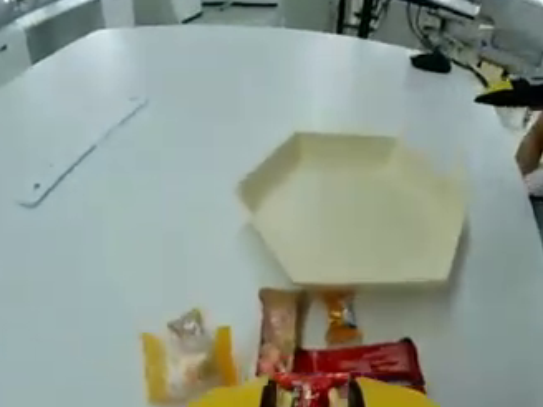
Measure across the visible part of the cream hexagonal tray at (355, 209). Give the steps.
Real size ≈ 20.7 cm
Opposite edges: (249, 209), (466, 209)
Size in the image = 466 - 249 = 217 px
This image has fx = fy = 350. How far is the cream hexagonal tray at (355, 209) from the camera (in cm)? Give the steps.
Distance from the camera = focal length * real size / size in the image = 350 * 20.7 / 217 = 33.4 cm
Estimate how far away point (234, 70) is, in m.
0.58
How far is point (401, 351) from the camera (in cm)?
22.9
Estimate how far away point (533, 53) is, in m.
2.07
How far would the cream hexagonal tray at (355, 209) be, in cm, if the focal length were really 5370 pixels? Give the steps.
Distance from the camera = focal length * real size / size in the image = 5370 * 20.7 / 217 = 512.3 cm
